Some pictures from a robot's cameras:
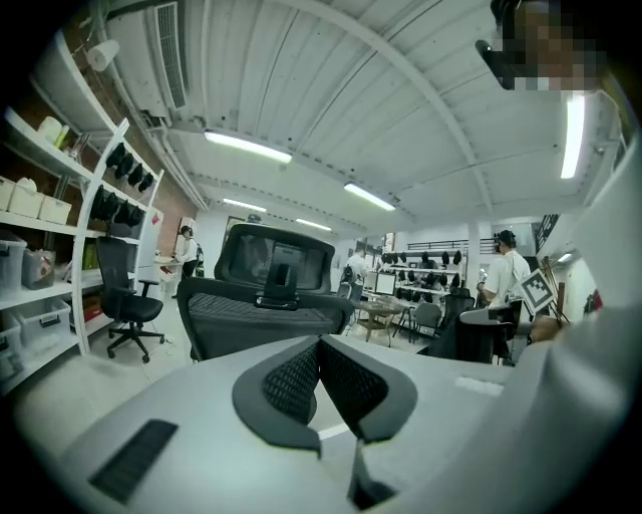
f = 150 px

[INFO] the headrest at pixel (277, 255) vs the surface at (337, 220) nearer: the headrest at pixel (277, 255)
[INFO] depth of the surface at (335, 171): 2.6 m
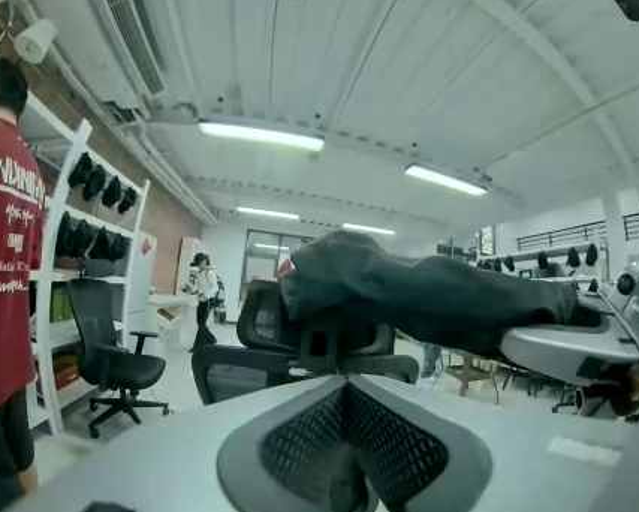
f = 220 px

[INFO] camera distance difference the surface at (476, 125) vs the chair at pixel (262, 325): 1.4 m
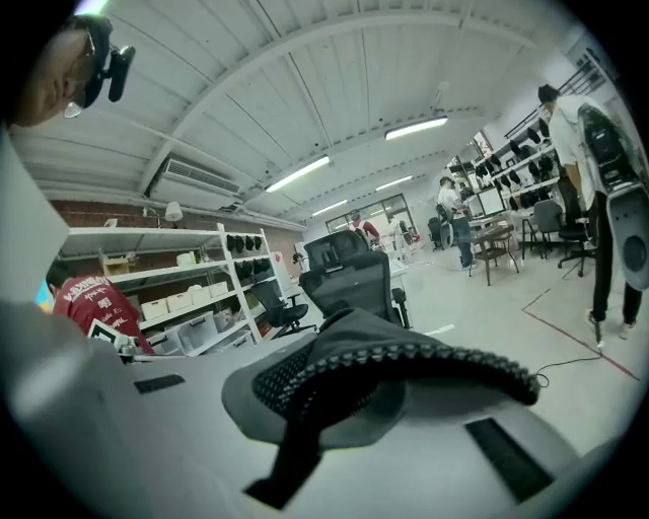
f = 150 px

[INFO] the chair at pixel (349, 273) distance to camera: 0.8 m
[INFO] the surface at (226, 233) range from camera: 2.1 m
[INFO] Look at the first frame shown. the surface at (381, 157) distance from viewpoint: 2.0 m
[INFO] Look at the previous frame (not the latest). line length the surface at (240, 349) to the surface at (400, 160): 2.9 m
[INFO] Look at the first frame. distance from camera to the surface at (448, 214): 3.0 m
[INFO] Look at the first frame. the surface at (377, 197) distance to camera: 2.6 m
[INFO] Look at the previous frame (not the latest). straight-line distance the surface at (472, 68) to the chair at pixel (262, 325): 2.3 m
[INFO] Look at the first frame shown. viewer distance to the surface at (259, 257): 0.4 m
